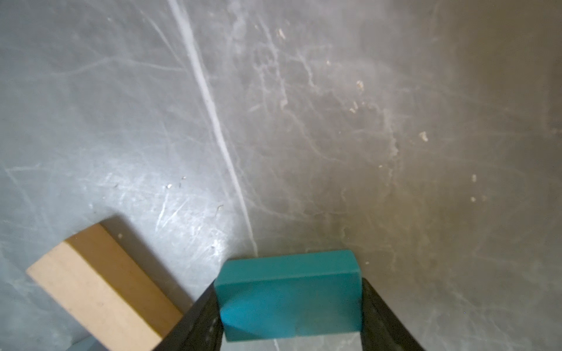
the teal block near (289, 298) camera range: 8.0 cm
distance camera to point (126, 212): 9.0 cm
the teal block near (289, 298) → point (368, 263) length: 4.2 cm
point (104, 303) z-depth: 8.5 cm
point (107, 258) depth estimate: 8.8 cm
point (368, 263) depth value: 9.5 cm
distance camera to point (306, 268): 8.3 cm
